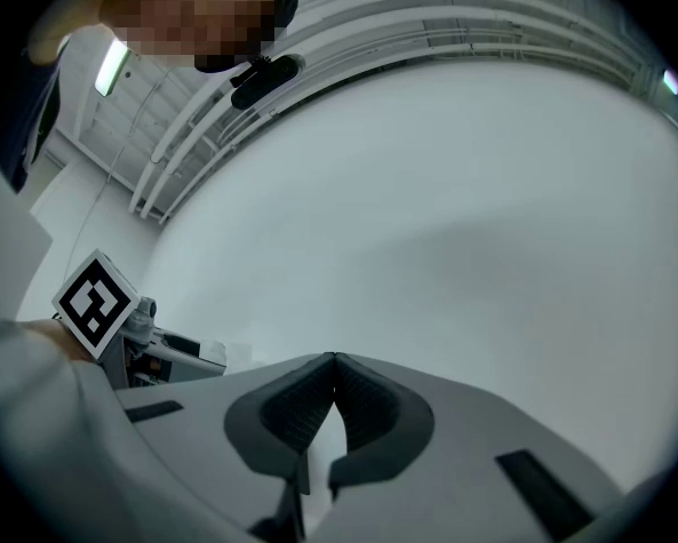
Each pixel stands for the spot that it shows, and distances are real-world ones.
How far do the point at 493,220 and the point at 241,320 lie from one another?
39.6 cm

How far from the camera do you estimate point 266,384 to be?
6.5 centimetres

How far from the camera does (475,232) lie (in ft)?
0.540

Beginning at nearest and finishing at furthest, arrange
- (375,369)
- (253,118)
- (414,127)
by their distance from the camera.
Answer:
1. (375,369)
2. (414,127)
3. (253,118)

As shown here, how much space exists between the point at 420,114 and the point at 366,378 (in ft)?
1.760

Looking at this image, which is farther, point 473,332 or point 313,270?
point 313,270

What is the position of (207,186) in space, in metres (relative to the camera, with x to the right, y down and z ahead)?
(-0.922, -0.586, 0.966)

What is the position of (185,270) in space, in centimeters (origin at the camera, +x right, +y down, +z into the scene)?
(-54.4, -0.2, 49.9)

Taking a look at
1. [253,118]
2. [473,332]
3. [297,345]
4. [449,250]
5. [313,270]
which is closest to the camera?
[473,332]

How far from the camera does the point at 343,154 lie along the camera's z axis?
1.145 feet

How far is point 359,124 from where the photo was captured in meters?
0.403

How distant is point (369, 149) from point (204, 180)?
64.92 inches

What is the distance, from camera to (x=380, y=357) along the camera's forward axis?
0.527 feet

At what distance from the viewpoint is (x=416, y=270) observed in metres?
0.180

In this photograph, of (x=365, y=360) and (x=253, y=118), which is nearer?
(x=365, y=360)

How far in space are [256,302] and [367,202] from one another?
241 millimetres

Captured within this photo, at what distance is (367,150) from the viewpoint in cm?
31.9

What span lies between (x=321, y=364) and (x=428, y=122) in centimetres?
48.0

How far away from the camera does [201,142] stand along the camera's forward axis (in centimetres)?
105.4

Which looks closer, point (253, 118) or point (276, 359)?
point (276, 359)

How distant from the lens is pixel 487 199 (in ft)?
0.559

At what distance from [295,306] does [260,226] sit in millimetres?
231

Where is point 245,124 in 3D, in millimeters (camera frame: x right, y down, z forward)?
(-673, -1044, 912)
